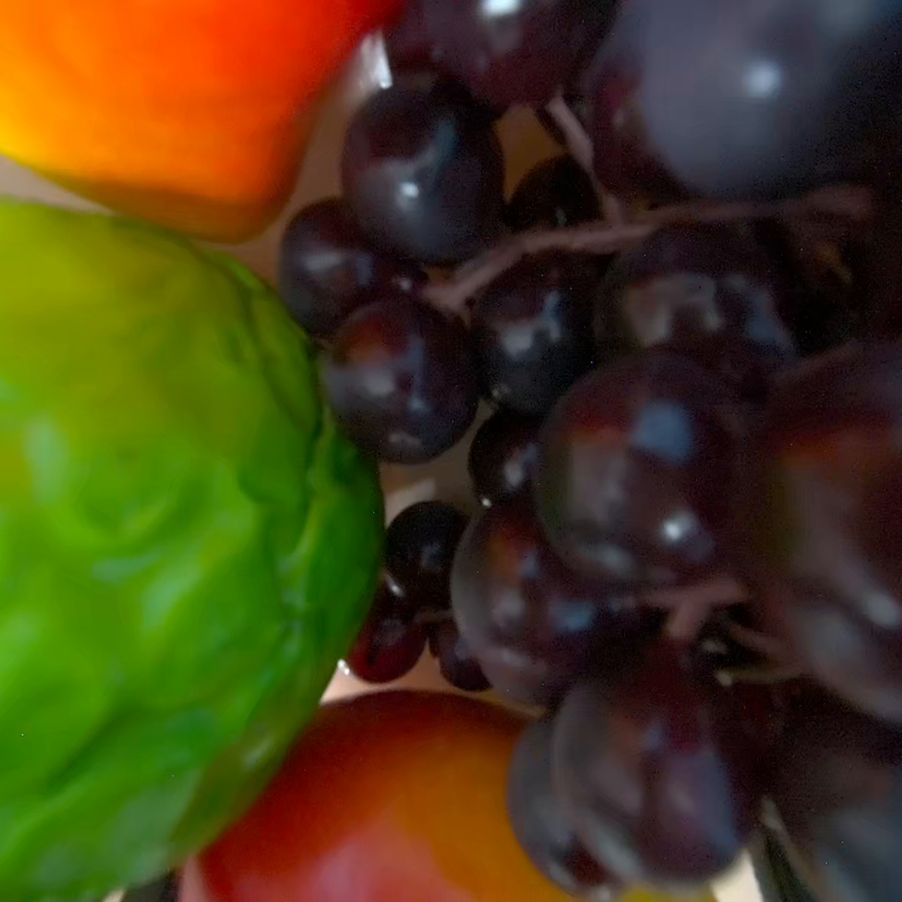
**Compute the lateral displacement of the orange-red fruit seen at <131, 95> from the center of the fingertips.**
Left 3.2cm

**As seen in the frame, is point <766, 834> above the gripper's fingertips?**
No

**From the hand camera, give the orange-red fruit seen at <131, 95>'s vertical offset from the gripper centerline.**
Up 9.3cm

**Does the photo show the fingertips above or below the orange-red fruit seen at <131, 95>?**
Below

